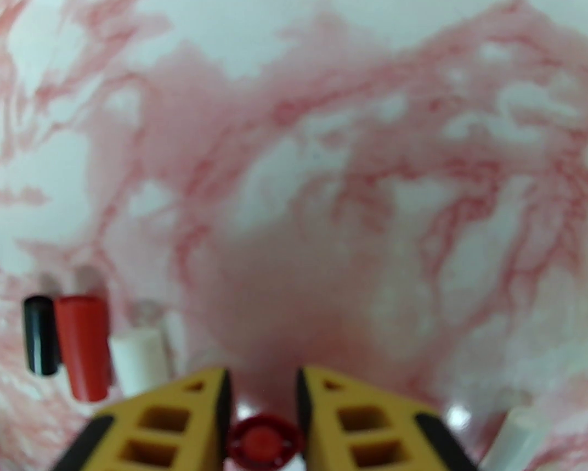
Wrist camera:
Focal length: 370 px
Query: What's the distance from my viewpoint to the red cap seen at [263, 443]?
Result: Looks like 0.092 m.
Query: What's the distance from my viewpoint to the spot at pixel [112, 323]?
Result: Looks like 0.113 m.
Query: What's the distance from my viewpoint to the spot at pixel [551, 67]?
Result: Looks like 0.079 m.
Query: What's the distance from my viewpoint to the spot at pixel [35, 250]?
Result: Looks like 0.120 m.
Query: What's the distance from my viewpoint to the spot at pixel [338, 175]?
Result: Looks like 0.095 m.
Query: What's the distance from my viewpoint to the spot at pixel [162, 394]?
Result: Looks like 0.072 m.
